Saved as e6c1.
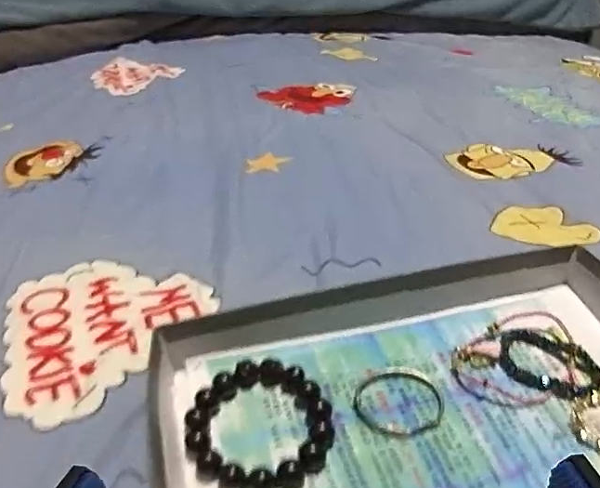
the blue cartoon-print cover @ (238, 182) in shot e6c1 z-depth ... 21.2 inches
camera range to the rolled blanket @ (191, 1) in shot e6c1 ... 40.0 inches
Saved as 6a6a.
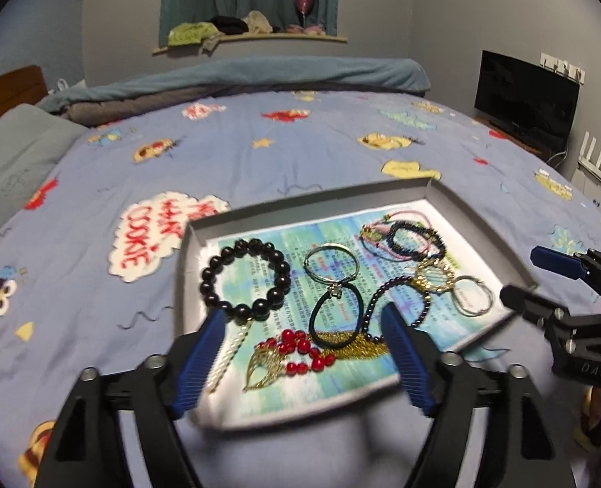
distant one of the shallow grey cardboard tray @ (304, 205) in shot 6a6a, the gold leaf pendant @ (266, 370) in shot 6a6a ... The shallow grey cardboard tray
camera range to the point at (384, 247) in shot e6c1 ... 17.2 inches
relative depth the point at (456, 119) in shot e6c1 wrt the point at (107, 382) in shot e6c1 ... 14.2 inches
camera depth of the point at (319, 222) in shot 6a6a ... 10.8 inches
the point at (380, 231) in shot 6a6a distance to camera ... 10.3 inches
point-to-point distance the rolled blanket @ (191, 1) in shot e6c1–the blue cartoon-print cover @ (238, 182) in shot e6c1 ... 25.5 inches
